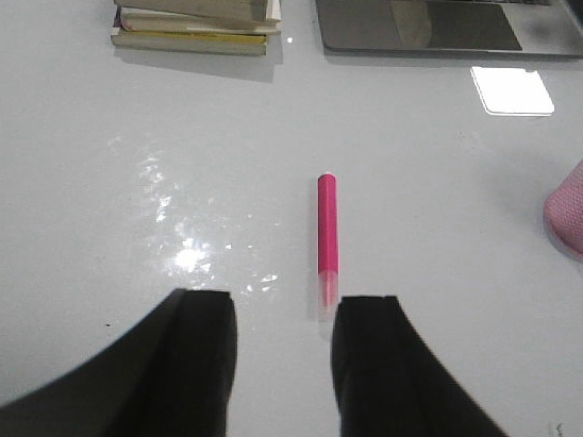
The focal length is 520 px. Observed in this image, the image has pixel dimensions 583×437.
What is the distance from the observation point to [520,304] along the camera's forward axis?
40.6 centimetres

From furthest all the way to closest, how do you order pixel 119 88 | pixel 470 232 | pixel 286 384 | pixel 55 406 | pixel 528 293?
pixel 119 88
pixel 470 232
pixel 528 293
pixel 286 384
pixel 55 406

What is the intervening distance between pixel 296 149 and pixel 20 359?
0.271 m

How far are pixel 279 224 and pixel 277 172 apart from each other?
0.055 m

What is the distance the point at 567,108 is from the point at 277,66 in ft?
0.993

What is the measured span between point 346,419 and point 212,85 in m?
0.460

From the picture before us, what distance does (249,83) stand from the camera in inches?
20.36

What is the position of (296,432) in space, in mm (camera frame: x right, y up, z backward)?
(3, -137, -339)

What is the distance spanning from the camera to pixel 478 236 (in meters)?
0.438

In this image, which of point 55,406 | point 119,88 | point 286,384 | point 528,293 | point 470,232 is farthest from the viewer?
point 119,88

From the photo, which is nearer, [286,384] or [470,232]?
[286,384]

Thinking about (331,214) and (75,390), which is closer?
(75,390)

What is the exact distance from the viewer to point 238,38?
1.734 feet

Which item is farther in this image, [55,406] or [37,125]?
[37,125]

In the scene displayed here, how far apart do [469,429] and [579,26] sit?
0.689 meters

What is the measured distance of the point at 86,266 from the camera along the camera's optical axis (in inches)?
15.30

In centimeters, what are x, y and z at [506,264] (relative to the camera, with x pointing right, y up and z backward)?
(17.5, -3.7, -42.5)

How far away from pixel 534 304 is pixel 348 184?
0.175 meters

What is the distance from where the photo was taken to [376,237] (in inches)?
16.84

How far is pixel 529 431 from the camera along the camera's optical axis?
35.3 centimetres

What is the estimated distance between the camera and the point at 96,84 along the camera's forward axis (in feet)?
1.623

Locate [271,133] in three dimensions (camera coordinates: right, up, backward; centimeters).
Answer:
(-1.8, 7.9, -48.2)

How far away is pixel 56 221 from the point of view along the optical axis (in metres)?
0.408
